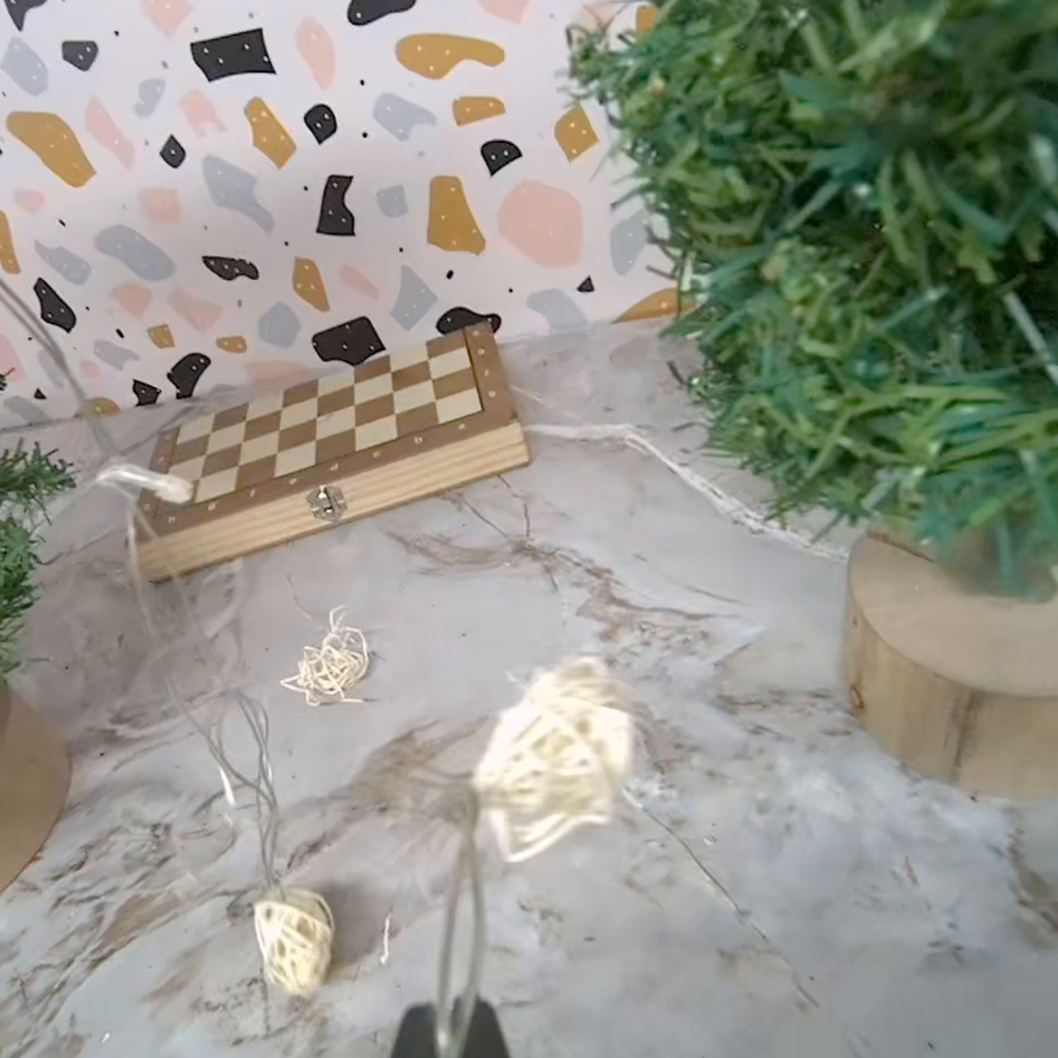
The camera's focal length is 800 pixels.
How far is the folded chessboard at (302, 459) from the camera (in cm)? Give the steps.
Real size ≈ 24.1 cm
Opposite edges: (130, 515), (511, 392)
Size in pixels = sqrt((511 - 130)^2 + (515 - 392)^2) = 400 px
Depth = focal length * real size / size in pixels = 800 * 24.1 / 400 = 48.2 cm
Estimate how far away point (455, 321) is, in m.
0.612
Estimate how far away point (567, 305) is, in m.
0.588
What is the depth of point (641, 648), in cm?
34.9
